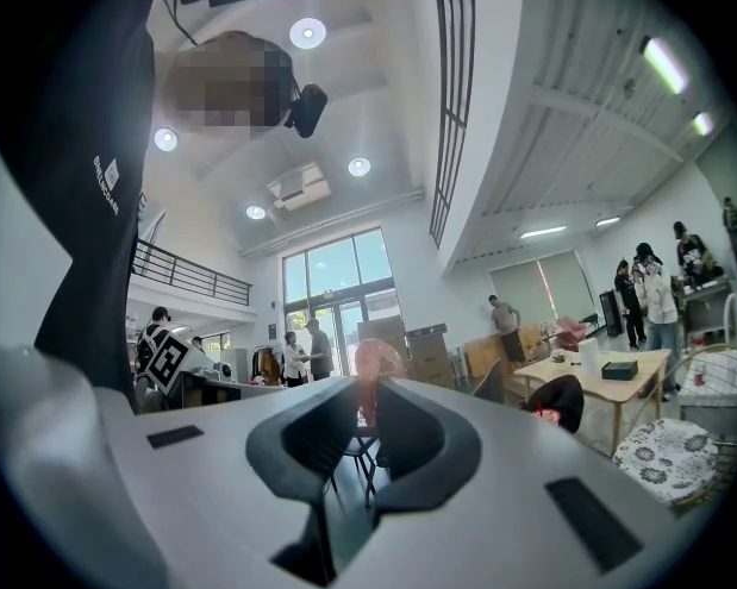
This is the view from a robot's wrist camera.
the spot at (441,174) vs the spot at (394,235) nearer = the spot at (441,174)
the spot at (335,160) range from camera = 3.51 metres
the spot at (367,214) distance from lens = 4.93 metres
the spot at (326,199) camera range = 4.75 metres
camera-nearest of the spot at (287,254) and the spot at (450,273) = the spot at (450,273)
